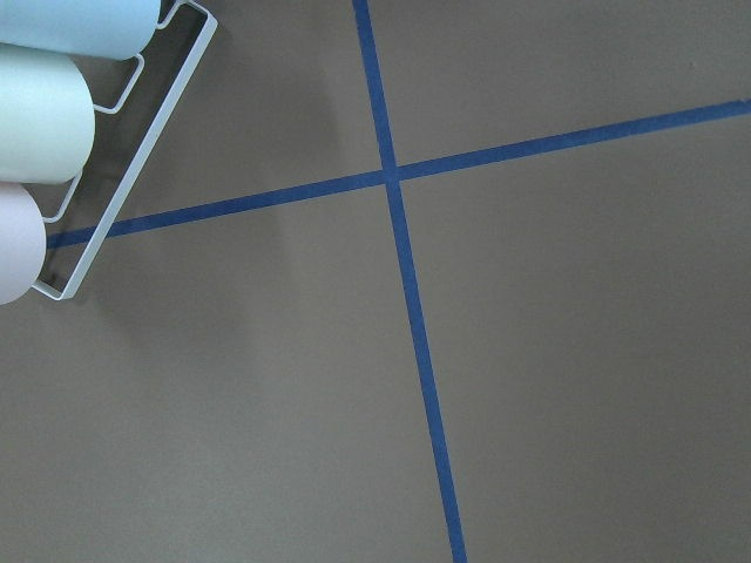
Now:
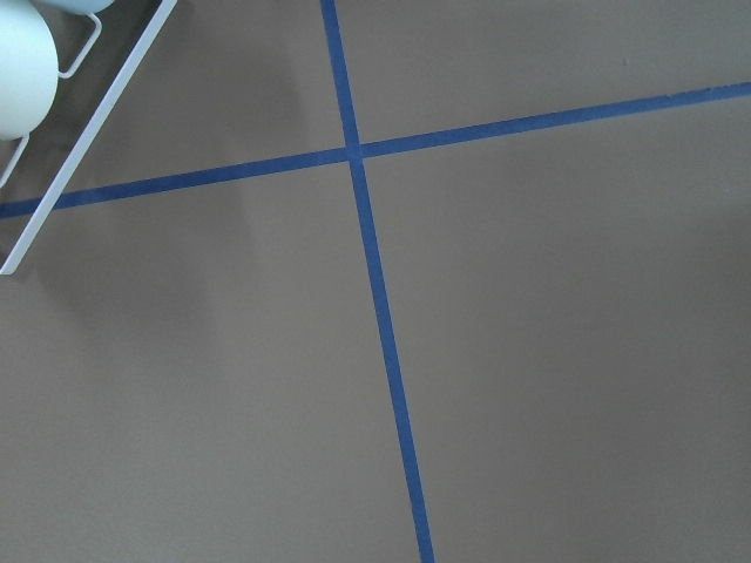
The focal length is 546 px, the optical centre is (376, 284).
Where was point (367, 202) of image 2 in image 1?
[404, 226]
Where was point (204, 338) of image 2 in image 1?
[245, 360]
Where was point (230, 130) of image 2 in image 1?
[268, 157]
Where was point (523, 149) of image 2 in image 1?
[572, 166]
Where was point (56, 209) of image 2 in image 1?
[109, 237]
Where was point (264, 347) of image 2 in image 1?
[302, 371]
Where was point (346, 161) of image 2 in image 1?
[383, 184]
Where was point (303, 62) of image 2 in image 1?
[338, 84]
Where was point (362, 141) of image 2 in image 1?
[398, 163]
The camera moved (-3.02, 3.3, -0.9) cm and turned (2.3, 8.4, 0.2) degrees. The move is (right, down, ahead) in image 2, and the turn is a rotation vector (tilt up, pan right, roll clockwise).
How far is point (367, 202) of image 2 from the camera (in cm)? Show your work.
Same point in image 1: (404, 226)
Lens distortion: small
With the camera's turn undone = (404, 226) rotated by (-2.3, -8.4, -0.2) degrees = (324, 248)
Disparity in y = 248 - 202 = 46 px
Pixels from centre = 248 - 284 = -36 px
Depth = (focal length · move down - pixels from centre · move ahead) / disparity = (546 · 3.3 - (-36) · (-0.9)) / 46 = (1801.8 - 32.4) / 46 = 1769.4 / 46 = 38.5 cm
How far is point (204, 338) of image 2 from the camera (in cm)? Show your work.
Same point in image 1: (245, 360)
Lens distortion: small
With the camera's turn undone = (245, 360) rotated by (-2.3, -8.4, -0.2) degrees = (156, 387)
Disparity in y = 387 - 338 = 49 px
Pixels from centre = 387 - 284 = 103 px
Depth = (focal length · move down - pixels from centre · move ahead) / disparity = (546 · 3.3 - 103 · (-0.9)) / 49 = (1801.8 - (-92.7)) / 49 = 1894.5 / 49 = 38.7 cm
